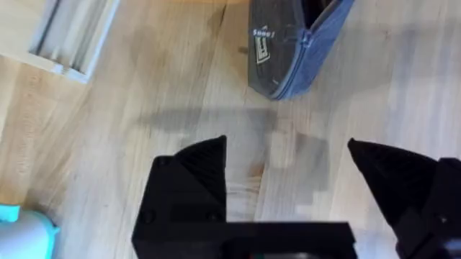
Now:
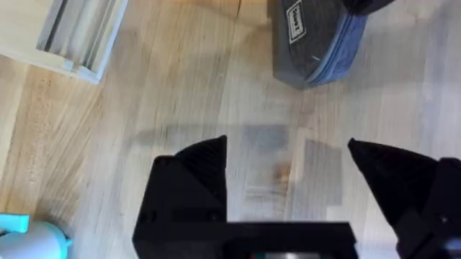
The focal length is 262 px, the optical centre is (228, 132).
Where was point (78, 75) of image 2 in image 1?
[68, 76]
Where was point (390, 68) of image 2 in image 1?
[359, 80]
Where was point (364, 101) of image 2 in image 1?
[333, 109]
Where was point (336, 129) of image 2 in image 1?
[306, 134]
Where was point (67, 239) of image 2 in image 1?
[55, 227]
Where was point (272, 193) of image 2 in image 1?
[245, 190]
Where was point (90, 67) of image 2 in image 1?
[79, 69]
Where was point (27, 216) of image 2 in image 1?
[17, 207]
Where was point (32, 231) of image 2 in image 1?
[22, 220]
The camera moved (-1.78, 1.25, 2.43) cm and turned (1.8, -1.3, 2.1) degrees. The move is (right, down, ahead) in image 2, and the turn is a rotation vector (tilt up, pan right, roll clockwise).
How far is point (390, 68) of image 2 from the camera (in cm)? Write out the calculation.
Match in image 1: (359, 80)
Lens distortion: small
Without the rotation = (359, 80) rotated by (-1.8, 1.3, -2.1) degrees = (364, 83)
Parallax in x = 364 - 390 = -26 px
Pixels from centre = 364 - 228 = 136 px
Depth = (focal length * move right - pixels from centre * move ahead) / parallax = (262 * (-1.78) - 136 * 2.43) / (-26) = (-466.36 - 330.48) / (-26) = -796.84 / (-26) = 30.6 cm
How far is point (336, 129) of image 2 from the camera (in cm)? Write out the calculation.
Match in image 1: (306, 134)
Lens distortion: small
Without the rotation = (306, 134) rotated by (-1.8, 1.3, -2.1) degrees = (313, 139)
Parallax in x = 313 - 336 = -23 px
Pixels from centre = 313 - 228 = 85 px
Depth = (focal length * move right - pixels from centre * move ahead) / parallax = (262 * (-1.78) - 85 * 2.43) / (-23) = (-466.36 - 206.55) / (-23) = -672.91 / (-23) = 29.3 cm
